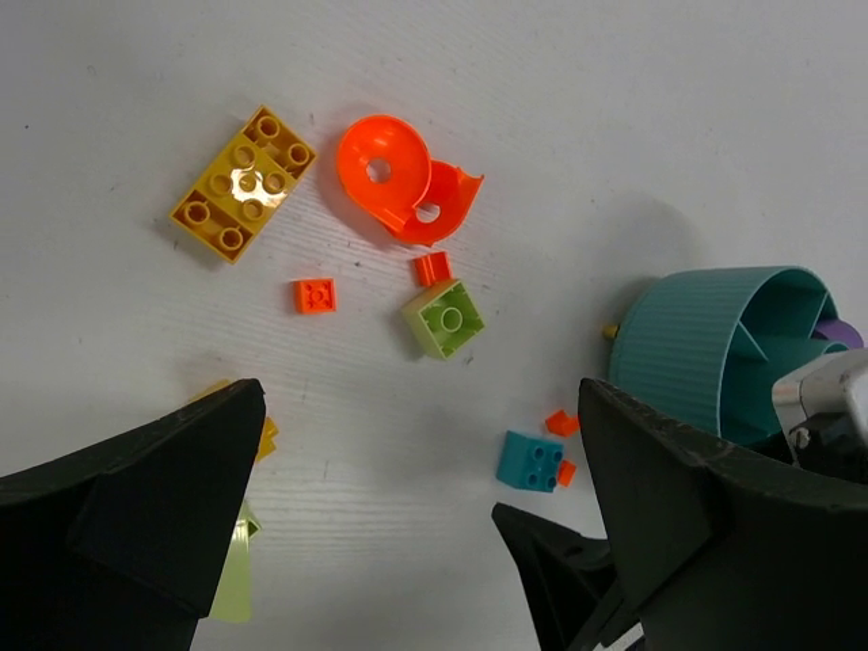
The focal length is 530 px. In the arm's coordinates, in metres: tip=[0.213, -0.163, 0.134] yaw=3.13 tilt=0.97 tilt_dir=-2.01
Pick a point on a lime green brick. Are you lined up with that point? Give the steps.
Lime green brick: pixel (444, 319)
Spot straight below the gripper: (290, 358)
Offset right in the image ≈ 0.079 m
Offset up in the image ≈ 0.018 m
Image right, in the arm's axes = (cos(yaw), sin(yaw)) = (cos(3.13), sin(3.13)) = (-1.000, 0.012)
Image up, in the arm's axes = (-sin(yaw), cos(yaw)) = (-0.012, -1.000)
Move = offset right × image right + offset up × image up = 0.079 × (-1.000, 0.012) + 0.018 × (-0.012, -1.000) = (-0.079, -0.017) m
New position = tip + move = (0.213, -0.163) + (-0.079, -0.017) = (0.134, -0.180) m
Distance to move = √((-0.079)² + (-0.017)²) = 0.081 m
Lined up (within 0.02 m)? 0.081 ≥ 0.02, so no
